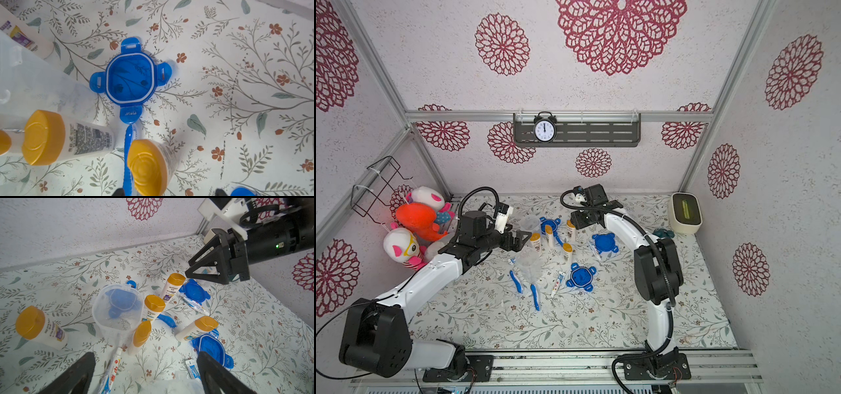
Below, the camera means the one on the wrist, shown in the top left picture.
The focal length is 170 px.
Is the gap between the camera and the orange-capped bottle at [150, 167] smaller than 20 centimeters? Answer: yep
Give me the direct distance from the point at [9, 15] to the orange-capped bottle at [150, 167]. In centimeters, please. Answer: Roughly 27.6 centimeters.
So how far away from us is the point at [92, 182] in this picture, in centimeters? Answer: Its depth is about 24.3 centimeters.
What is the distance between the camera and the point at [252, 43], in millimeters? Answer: Approximately 246 millimeters.
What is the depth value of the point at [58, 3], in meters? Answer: Maybe 0.346 meters.
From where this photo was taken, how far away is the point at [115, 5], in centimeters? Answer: The point at [115, 5] sits about 31.7 centimeters away.
